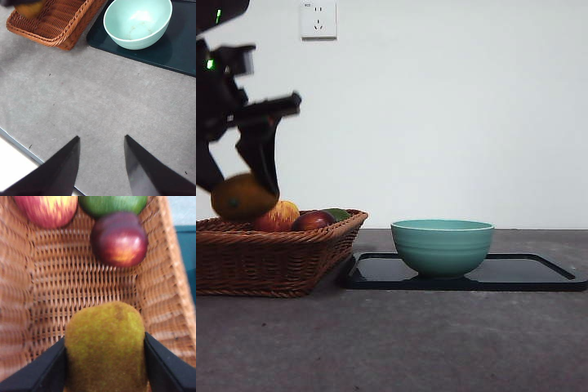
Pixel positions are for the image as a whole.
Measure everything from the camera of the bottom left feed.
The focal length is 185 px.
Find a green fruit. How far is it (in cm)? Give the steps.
Pixel: (112, 203)
Endpoints: (81, 206), (144, 206)
Span in pixels = 144 - 81 = 63 px
Actual span ≈ 7.8 cm
Distance from the camera = focal length × actual span / span in pixels = 185 × 7.8 / 63 = 22.9 cm
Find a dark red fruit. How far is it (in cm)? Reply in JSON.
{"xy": [120, 239], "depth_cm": 19.0}
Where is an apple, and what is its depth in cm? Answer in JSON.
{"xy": [47, 210], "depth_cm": 19.6}
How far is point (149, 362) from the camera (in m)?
0.100
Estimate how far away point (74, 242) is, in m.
0.241
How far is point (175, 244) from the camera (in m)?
0.201
